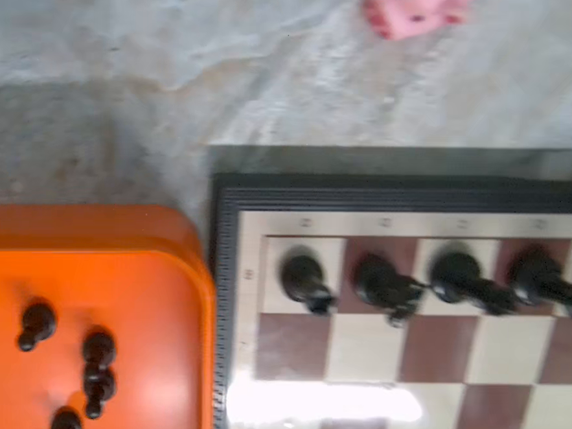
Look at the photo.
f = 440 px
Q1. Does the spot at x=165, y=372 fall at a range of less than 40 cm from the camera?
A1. Yes.

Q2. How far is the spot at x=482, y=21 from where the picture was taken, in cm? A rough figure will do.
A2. Roughly 20 cm from the viewpoint.

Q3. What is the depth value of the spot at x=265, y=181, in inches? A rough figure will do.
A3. Depth: 7 in.

